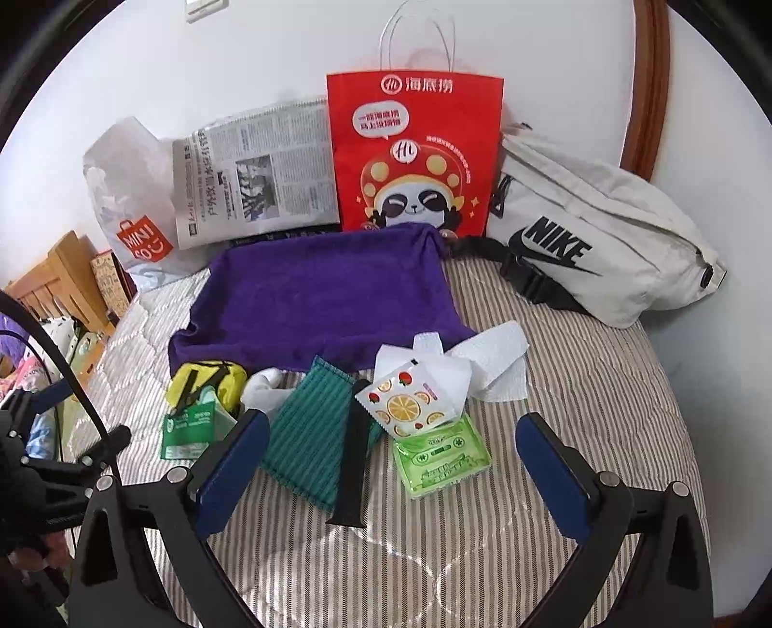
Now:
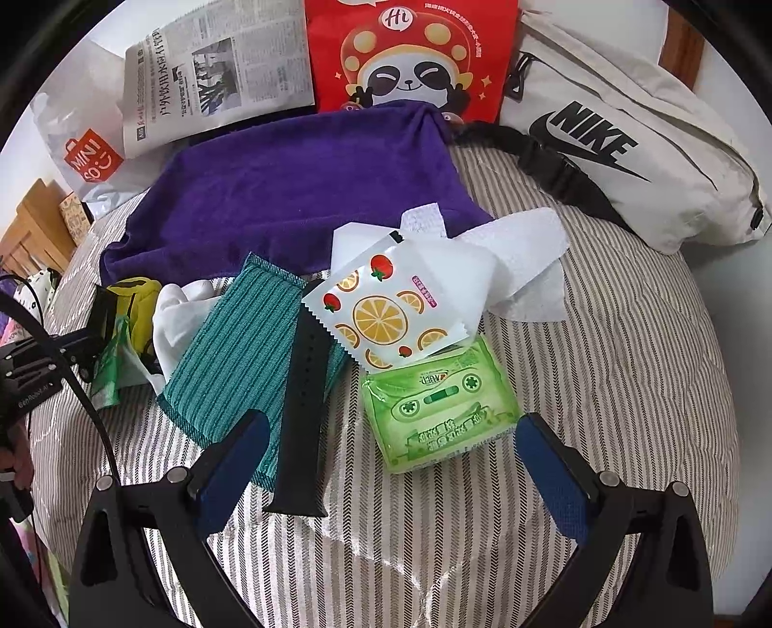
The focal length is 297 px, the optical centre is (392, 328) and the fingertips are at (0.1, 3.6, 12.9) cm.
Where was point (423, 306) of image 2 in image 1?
[429, 400]
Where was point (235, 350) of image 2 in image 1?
[309, 423]
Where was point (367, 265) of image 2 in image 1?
[397, 377]
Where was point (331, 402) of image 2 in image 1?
[371, 457]
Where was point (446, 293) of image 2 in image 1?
[442, 391]
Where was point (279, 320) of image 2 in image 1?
[339, 404]
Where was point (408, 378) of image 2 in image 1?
[421, 441]
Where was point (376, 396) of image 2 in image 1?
[401, 452]
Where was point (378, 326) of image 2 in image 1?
[402, 411]
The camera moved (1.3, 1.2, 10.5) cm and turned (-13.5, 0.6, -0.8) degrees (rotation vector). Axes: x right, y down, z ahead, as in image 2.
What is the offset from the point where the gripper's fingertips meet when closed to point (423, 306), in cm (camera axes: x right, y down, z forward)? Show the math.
Same point in image 1: (429, 400)
Lens distortion: too large to triangulate
Depth ≈ 14.5 cm
Right of the camera = (x - centre x) * depth / focal length = (423 - 392) * 14.5 / 297 = 1.5 cm
Down from the camera = (y - centre y) * depth / focal length = (306 - 328) * 14.5 / 297 = -1.1 cm
Offset = (right, down, depth) - fingertips = (1.5, -1.1, 14.5) - (0.1, 3.6, 12.9) = (1.4, -4.7, 1.6) cm
Is that point where the fingertips would close? no
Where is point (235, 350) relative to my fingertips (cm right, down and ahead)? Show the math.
Same point in image 1: (309, 423)
Lens distortion: too large to triangulate
Depth ≈ 15.2 cm
Right of the camera ≈ -8.9 cm
Down from the camera ≈ 1.2 cm
Offset = (right, down, depth) - fingertips = (-8.9, 1.2, 15.2) - (0.1, 3.6, 12.9) = (-9.0, -2.4, 2.3) cm
Is that point where the fingertips would close? no
